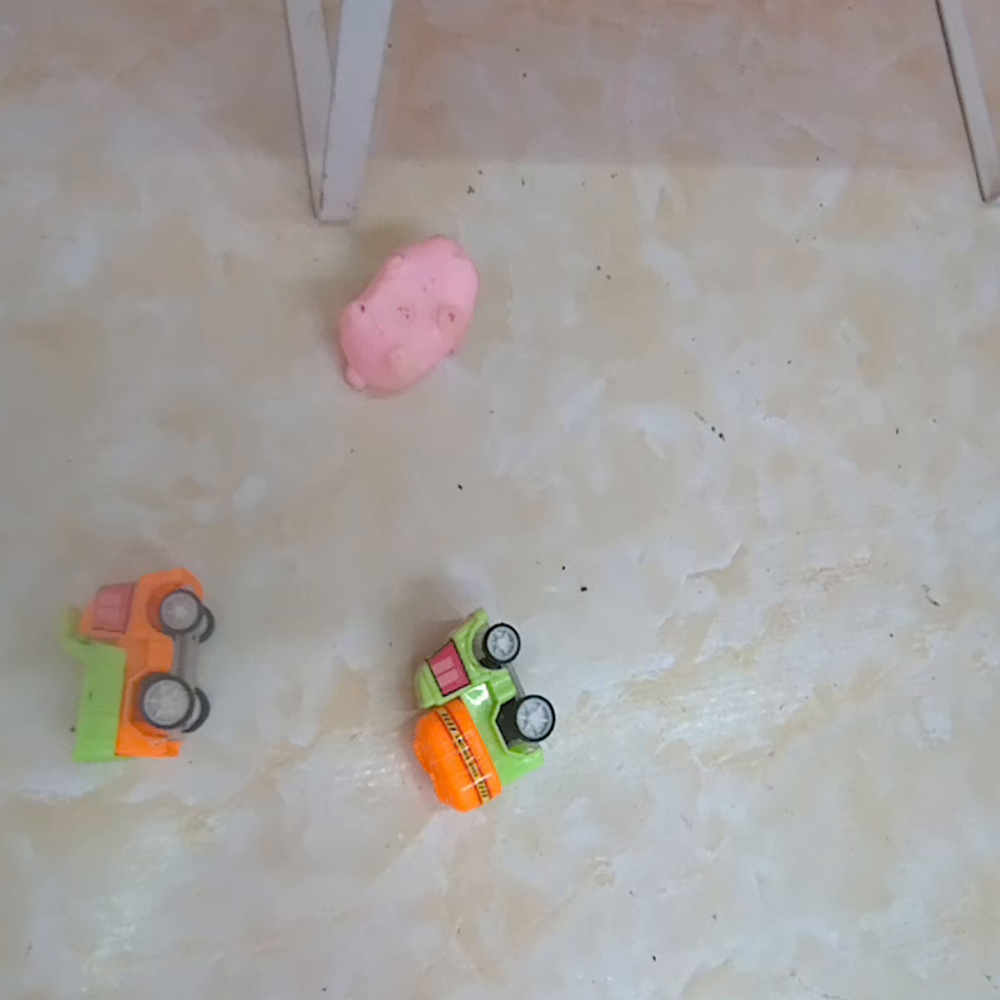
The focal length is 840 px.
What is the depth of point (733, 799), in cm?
29.1
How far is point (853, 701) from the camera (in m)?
0.311
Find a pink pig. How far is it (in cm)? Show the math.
Position in the image: (398, 327)
Endpoints: (347, 380), (469, 259)
Size in pixels = sqrt((469 - 347)^2 + (380 - 259)^2) = 172 px
Actual size ≈ 5.1 cm
Distance from the camera = focal length * actual size / size in pixels = 840 * 5.1 / 172 = 24.9 cm
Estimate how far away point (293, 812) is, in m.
0.249
